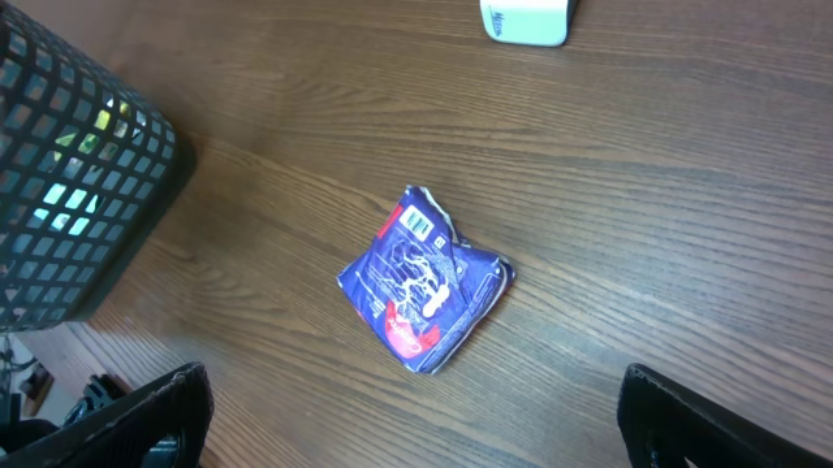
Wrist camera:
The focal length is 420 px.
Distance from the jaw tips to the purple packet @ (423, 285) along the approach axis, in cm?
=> 24.2 cm.
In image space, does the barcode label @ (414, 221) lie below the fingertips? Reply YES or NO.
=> NO.
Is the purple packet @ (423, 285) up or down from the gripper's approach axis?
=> Down.
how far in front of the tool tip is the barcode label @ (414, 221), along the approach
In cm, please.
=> 28.4 cm.
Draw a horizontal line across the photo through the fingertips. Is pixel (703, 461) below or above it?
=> Below.
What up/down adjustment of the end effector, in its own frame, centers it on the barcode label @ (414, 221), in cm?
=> 8.1 cm down.
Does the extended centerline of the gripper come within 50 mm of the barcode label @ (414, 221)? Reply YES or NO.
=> NO.
